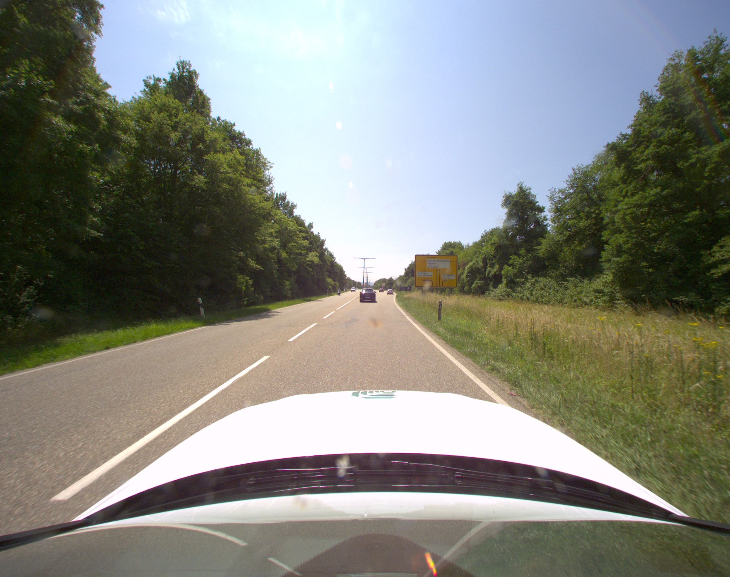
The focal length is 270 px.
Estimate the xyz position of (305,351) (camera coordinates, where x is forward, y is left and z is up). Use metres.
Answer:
(6.58, 1.55, -1.54)

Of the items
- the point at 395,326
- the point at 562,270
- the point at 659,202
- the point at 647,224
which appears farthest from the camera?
the point at 562,270

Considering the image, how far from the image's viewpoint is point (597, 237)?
23.9 metres

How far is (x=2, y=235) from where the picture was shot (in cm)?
769

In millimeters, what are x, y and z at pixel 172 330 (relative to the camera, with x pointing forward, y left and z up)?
(9658, 6989, -1530)

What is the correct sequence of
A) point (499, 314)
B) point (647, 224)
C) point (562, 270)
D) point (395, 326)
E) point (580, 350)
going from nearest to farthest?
point (580, 350), point (499, 314), point (395, 326), point (647, 224), point (562, 270)

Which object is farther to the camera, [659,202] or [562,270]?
[562,270]

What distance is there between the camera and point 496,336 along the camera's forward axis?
8.22m

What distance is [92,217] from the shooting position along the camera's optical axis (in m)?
10.4

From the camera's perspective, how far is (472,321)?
42.2ft

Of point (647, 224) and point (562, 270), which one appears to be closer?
point (647, 224)

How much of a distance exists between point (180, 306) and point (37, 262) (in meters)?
8.05

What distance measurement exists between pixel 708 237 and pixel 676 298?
5771 millimetres

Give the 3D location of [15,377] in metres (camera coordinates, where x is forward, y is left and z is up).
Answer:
(4.91, 6.38, -1.61)

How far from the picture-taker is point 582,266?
27174 mm

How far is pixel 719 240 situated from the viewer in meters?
12.7

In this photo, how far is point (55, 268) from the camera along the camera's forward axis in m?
9.00

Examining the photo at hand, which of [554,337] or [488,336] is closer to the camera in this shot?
[554,337]

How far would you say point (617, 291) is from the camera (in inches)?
777

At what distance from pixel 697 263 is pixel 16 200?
28.2 metres

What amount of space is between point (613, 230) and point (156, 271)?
28.6 meters

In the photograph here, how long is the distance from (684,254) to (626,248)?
241cm

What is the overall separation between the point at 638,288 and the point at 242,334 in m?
24.0
